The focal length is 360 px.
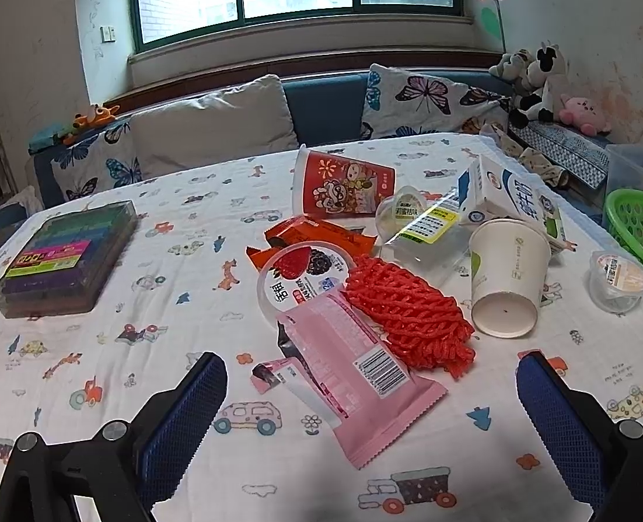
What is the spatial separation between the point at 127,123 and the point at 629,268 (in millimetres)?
1516

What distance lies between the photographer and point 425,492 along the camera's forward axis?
17.4 cm

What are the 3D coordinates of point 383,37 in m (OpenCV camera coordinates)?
(0.314, -1.280, 1.747)

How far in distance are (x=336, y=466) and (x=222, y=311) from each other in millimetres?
183

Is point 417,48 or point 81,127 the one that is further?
point 417,48

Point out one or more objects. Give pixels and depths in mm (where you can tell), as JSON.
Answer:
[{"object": "white paper cup", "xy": [507, 278], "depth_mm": 236}, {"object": "clear jelly tub", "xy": [408, 214]}, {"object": "red printed cup", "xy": [343, 191], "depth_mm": 403}, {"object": "orange wrapper", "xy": [320, 234]}, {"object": "pink wrapper", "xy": [364, 371], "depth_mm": 220}, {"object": "milk carton", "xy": [516, 202], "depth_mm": 282}]

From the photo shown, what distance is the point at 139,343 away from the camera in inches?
11.97

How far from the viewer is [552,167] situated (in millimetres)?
1044

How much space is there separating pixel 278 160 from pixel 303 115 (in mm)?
748

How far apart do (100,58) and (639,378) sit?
2.099 metres

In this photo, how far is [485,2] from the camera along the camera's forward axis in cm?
132.6

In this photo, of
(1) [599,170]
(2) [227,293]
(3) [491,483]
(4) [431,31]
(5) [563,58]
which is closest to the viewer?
(3) [491,483]

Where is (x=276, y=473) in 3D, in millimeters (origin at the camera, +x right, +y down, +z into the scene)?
(-32, 133, 198)

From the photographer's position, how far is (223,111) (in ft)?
3.792

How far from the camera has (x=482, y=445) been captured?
19.0 centimetres

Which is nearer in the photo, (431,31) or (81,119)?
(81,119)

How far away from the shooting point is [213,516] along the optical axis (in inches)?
6.85

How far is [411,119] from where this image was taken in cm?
121.5
